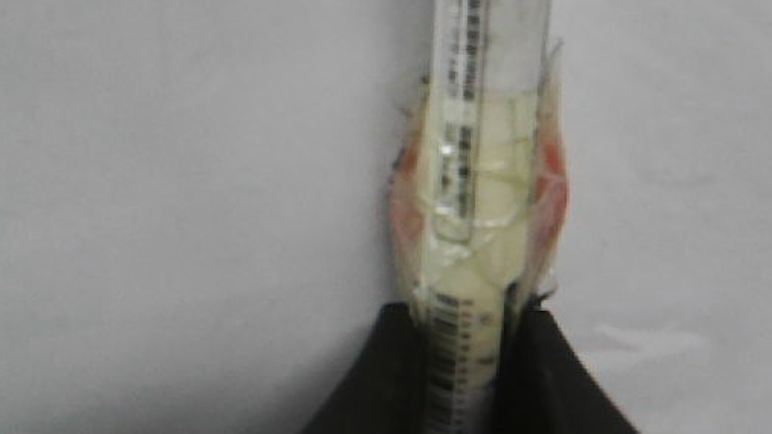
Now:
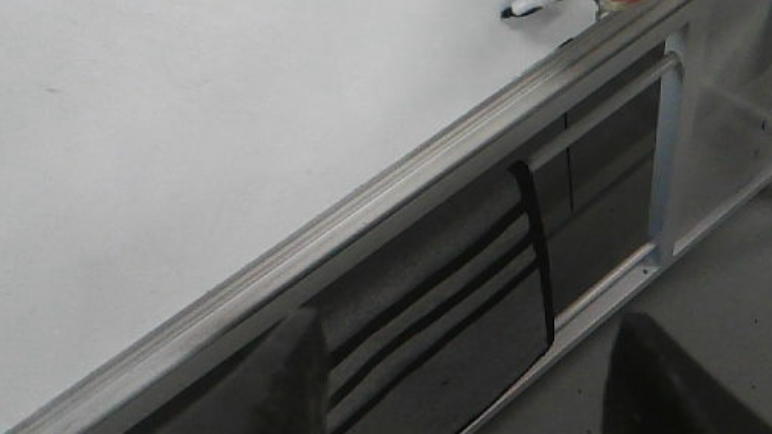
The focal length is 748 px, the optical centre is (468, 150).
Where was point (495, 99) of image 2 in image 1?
out of view
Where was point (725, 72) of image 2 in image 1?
out of view
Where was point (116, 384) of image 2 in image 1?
out of view
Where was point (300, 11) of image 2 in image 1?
out of view
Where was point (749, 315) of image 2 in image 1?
out of view
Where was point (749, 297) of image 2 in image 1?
out of view
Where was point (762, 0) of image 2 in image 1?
out of view
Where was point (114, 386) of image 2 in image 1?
out of view
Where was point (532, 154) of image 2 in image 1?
out of view
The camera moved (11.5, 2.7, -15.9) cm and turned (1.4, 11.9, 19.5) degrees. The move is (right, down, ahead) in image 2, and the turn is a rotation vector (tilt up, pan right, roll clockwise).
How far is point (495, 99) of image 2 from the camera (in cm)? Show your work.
Match in image 1: out of view, so can't triangulate
Estimated depth ≈ 36.5 cm
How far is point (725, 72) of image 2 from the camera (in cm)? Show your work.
Match in image 1: out of view, so can't triangulate
Estimated depth ≈ 58.0 cm
